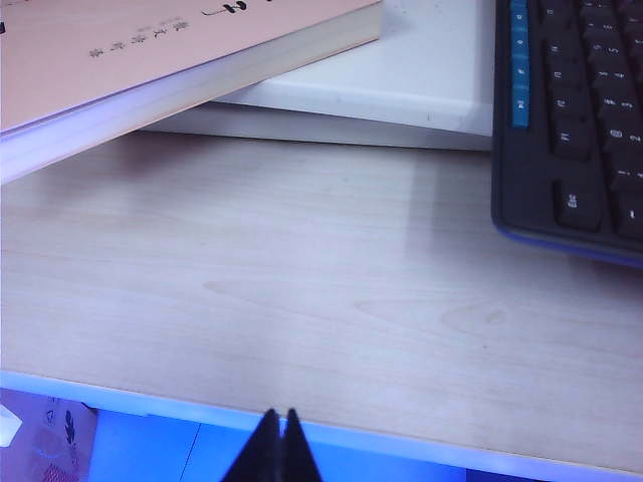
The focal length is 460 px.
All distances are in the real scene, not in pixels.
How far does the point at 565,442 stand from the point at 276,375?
11.6 centimetres

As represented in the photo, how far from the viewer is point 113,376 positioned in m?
0.200

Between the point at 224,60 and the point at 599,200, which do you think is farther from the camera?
the point at 224,60

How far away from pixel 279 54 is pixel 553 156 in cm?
13.7

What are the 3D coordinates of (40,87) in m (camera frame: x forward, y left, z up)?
(0.205, 0.128, 0.068)

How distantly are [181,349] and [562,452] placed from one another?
0.527 feet

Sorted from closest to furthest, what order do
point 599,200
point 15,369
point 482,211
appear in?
point 599,200, point 15,369, point 482,211

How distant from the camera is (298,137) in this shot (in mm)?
282

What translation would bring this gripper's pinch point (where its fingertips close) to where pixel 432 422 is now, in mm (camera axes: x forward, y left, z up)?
(85, -50, -35)

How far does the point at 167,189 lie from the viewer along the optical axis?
0.274 metres

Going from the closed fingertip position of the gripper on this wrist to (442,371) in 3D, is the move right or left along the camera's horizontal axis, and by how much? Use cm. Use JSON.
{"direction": "right", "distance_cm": 5.8}

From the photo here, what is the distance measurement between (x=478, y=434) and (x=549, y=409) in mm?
31

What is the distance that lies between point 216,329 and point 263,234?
0.195 ft

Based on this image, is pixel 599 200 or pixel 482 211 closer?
pixel 599 200

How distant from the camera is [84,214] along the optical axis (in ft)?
0.869

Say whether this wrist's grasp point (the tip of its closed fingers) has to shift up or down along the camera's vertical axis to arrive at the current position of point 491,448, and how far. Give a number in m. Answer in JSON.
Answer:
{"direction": "down", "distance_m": 0.042}

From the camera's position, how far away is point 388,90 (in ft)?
0.745

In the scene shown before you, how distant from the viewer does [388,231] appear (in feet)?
0.802

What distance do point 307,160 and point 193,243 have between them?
8.8 centimetres

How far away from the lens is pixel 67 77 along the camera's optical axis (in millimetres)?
208

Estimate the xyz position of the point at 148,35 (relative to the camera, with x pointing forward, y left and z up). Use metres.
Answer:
(0.230, 0.090, 0.102)

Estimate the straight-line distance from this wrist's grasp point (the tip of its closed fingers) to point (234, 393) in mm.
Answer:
105

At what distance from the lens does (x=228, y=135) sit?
0.292 meters

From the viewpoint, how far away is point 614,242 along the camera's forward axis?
0.487 ft

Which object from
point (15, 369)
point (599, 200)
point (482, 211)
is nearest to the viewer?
point (599, 200)

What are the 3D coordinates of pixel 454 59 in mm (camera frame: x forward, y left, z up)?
(240, -67, 94)
